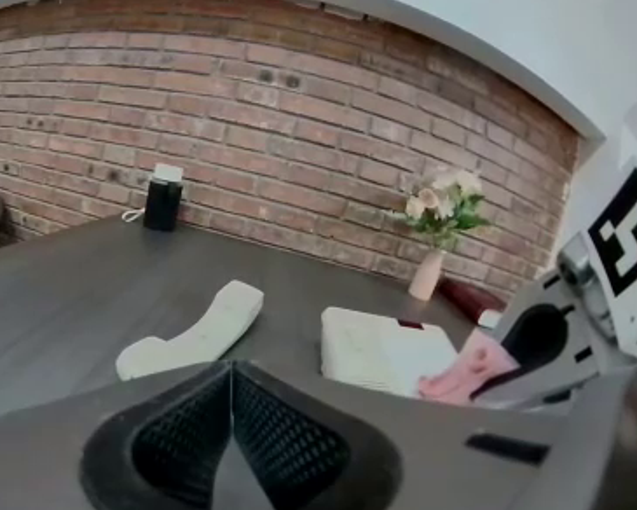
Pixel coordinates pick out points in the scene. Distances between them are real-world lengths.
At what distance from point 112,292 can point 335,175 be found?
0.60 metres

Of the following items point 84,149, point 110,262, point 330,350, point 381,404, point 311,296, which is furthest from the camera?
point 84,149

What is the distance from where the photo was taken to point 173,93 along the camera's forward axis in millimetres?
553

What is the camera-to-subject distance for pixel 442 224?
1.990 feet

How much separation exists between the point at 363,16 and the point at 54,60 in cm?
97.8

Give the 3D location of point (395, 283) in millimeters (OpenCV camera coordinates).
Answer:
(215, 80, 767)

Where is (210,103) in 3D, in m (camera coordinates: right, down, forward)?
(-0.264, -0.403, 0.583)

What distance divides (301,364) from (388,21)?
0.85 metres

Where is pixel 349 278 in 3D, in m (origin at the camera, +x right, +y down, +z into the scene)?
(0.078, 0.058, 0.681)

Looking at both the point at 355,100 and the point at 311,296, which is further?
the point at 355,100

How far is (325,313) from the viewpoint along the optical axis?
11.27 inches

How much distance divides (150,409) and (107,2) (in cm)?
104.4

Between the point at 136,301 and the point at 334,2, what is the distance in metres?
0.80

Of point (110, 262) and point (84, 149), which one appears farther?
point (84, 149)

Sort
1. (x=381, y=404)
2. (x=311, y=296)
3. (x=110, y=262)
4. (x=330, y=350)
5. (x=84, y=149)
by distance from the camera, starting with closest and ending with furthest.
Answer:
1. (x=381, y=404)
2. (x=330, y=350)
3. (x=110, y=262)
4. (x=311, y=296)
5. (x=84, y=149)

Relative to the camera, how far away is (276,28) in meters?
0.56

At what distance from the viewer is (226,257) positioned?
528mm

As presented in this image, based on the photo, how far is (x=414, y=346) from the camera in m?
0.29

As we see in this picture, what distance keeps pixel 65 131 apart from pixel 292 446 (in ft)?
3.17

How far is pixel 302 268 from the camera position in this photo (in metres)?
0.64

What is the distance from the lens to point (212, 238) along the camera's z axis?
0.62 meters

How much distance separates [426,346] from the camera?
29.5 cm

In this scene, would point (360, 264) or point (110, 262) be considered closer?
point (110, 262)
